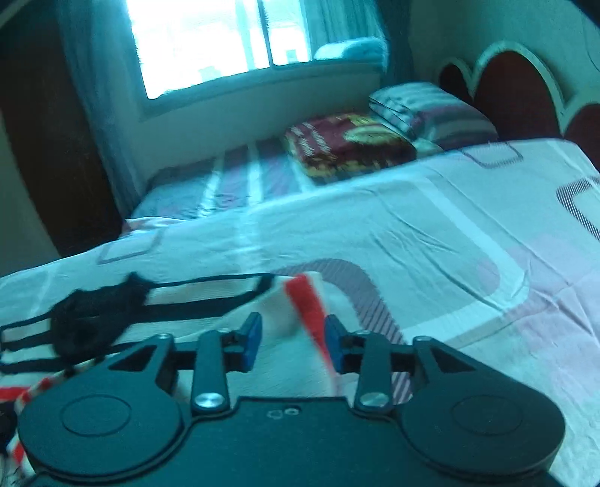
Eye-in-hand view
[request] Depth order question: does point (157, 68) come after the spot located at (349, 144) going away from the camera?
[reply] yes
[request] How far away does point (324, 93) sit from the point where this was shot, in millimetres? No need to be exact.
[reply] about 1536 millimetres
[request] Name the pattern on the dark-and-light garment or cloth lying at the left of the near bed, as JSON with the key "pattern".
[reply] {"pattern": "stripes"}
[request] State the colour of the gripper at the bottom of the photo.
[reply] Black
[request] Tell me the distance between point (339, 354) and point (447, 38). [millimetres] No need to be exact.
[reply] about 2122 millimetres
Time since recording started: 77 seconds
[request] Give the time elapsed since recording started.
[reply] 77 seconds
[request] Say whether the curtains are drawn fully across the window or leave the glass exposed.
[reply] The curtains are pulled aside, leaving much of the glass exposed.
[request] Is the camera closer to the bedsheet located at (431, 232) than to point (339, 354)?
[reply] no
